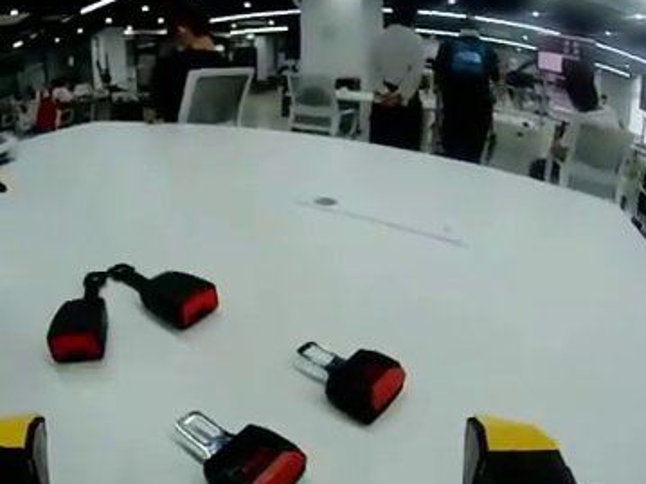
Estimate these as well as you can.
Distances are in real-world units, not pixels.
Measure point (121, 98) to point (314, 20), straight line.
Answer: Around 2.96 m
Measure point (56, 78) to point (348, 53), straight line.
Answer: Around 4.71 m
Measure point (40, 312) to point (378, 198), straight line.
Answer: Around 0.56 m
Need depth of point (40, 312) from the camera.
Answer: Around 0.31 m
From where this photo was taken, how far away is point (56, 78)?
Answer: Around 4.76 m
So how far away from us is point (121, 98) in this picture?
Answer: Around 4.33 m
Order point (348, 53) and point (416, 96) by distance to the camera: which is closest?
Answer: Point (416, 96)
